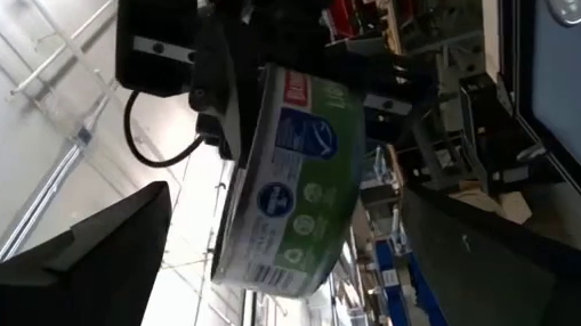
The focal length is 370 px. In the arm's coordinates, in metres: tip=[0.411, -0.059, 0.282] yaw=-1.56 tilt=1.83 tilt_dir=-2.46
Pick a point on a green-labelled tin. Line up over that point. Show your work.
Green-labelled tin: at (293, 193)
Where the gripper would land: (293, 198)
Offset right in the image ≈ -0.002 m
Offset up in the image ≈ -0.001 m
Image right, in the arm's axes = (cos(yaw), sin(yaw)) = (cos(-1.56), sin(-1.56)) = (0.011, -1.000)
Image up, in the arm's axes = (-sin(yaw), cos(yaw)) = (1.000, 0.011)
Move = offset right · image right + offset up · image up = -0.002 · (0.011, -1.000) + (-0.001) · (1.000, 0.011) = (-0.001, 0.002) m
New position = tip + move = (0.411, -0.059) + (-0.001, 0.002) = (0.410, -0.057) m
Length of the move = √((-0.001)² + 0.002²) = 0.002 m
Already lined up (within 0.02 m)? 0.002 < 0.02, so yes
